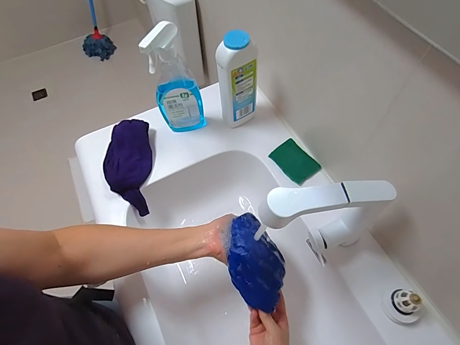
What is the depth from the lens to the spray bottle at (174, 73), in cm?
59.2
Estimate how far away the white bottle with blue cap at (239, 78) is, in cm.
61.3
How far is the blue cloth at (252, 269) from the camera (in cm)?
50.4
